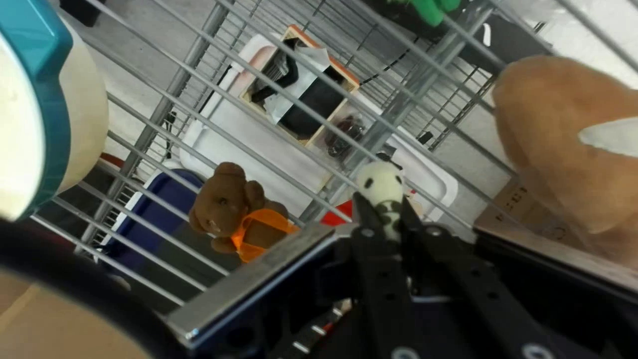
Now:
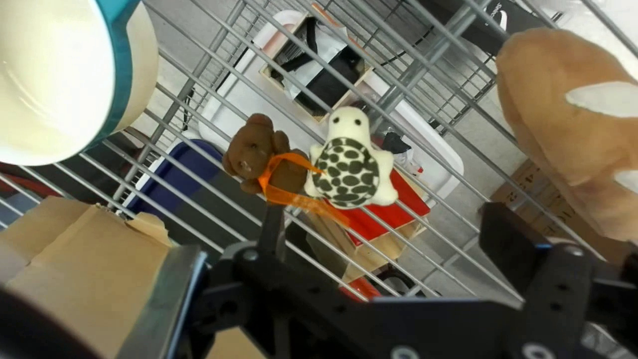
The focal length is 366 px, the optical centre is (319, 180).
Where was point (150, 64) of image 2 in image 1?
[96, 112]
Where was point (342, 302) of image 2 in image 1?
on the gripper
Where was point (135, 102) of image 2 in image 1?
[81, 156]
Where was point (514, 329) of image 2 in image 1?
on the gripper
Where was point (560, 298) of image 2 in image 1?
on the gripper
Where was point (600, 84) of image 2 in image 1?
[618, 120]
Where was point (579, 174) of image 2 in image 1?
[601, 221]
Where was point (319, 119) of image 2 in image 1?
[304, 142]
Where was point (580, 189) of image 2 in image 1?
[602, 238]
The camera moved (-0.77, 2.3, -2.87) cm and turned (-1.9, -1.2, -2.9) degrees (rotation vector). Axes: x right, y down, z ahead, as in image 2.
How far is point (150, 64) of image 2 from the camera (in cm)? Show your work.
In image 1: (96, 112)
Lens distortion: small
With the camera's turn undone = (96, 112) rotated by (1.9, 1.2, 2.9) degrees = (109, 89)
Shift in x = 109 − 150 = -41 px
Pixels from centre = 109 − 319 = -210 px
Depth = (focal length × move right − pixels from centre × move ahead) / shift = (366 × (-0.77) − (-210) × (-2.87)) / (-41) = (-281.82 − 602.7) / (-41) = -884.52 / (-41) = 21.6 cm
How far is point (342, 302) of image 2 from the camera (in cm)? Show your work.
In image 1: it moves with the camera, so can't triangulate
Depth by eye ≈ 9.0 cm
